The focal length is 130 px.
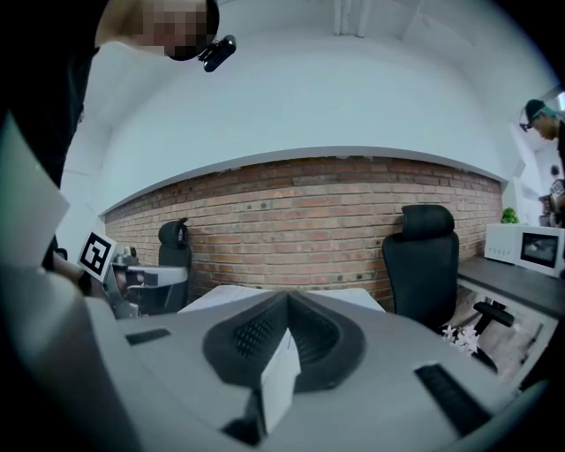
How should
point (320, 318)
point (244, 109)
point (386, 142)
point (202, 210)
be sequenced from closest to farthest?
point (320, 318), point (386, 142), point (244, 109), point (202, 210)

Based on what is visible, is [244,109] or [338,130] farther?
[244,109]

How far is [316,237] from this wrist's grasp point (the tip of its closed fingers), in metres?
0.588

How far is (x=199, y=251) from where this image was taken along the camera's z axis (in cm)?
77.4

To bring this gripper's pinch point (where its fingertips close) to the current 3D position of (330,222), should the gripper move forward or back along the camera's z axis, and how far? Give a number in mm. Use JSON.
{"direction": "forward", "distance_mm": 557}

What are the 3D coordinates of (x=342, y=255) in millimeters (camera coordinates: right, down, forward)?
(290, 161, 654)

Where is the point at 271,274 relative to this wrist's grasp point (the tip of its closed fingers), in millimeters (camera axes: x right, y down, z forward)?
(-80, 220, 600)

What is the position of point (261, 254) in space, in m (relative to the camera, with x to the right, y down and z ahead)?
(-0.140, 0.165, 0.713)

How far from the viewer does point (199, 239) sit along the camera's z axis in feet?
2.540

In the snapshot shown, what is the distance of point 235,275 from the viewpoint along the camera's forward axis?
73.7 centimetres

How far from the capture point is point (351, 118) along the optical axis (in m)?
0.506

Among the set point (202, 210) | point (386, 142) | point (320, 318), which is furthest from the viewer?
point (202, 210)

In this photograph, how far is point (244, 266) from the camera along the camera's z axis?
72.8 cm

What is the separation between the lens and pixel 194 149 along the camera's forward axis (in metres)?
0.626

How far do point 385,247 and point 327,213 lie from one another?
0.328m

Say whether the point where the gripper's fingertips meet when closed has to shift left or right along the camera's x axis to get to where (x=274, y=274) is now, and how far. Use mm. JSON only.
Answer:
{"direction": "left", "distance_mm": 60}

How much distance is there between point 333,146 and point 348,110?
0.239m

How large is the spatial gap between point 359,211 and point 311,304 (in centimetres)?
67.6

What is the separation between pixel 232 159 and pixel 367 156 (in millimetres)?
721

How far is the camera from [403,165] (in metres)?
0.598

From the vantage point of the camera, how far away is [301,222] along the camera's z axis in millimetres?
684

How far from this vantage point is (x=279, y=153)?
0.576 metres

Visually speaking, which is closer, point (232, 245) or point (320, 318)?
point (320, 318)

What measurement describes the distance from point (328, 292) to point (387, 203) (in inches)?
22.04

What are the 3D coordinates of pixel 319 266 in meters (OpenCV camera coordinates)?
(0.167, 0.218, 0.671)

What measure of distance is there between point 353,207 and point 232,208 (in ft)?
2.189
